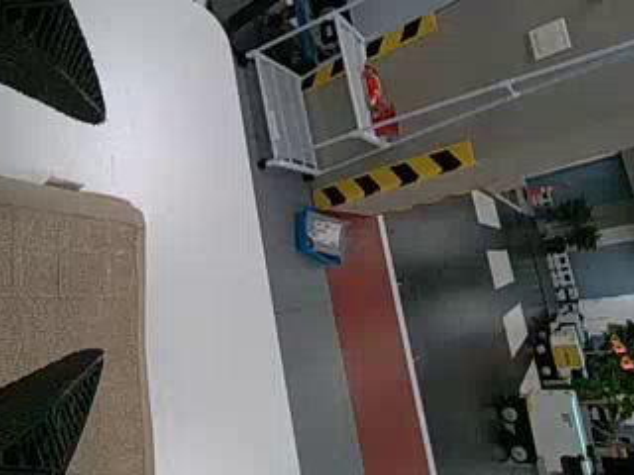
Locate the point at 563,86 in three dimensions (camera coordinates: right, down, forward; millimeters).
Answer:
(919, -569, 1683)

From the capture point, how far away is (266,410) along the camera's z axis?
408 mm

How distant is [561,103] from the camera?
1.690 metres

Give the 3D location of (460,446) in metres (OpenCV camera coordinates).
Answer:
(1.106, 1.625, 3.432)

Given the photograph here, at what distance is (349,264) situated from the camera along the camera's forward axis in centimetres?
245.7

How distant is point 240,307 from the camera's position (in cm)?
41.0

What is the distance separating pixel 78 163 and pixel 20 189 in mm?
51

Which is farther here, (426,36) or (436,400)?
(436,400)

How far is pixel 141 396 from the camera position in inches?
11.82

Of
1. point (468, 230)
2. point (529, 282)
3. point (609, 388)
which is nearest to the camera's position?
point (468, 230)

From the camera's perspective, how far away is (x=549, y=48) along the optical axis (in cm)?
170.7

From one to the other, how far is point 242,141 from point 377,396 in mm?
2189

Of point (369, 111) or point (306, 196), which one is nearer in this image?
point (369, 111)

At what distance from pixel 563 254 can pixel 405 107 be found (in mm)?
13368

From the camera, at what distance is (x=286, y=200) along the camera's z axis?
2019mm

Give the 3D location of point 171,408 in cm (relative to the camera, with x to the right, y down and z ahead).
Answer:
(-11.3, 13.3, 32.2)

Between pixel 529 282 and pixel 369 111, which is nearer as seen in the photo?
pixel 369 111

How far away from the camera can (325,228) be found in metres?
2.059

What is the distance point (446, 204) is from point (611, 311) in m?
10.927

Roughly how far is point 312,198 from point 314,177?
0.370 feet

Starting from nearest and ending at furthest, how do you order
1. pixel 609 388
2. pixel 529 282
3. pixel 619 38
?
pixel 619 38 → pixel 609 388 → pixel 529 282

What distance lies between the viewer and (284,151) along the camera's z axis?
78.22 inches

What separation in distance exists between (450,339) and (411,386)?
3.742ft
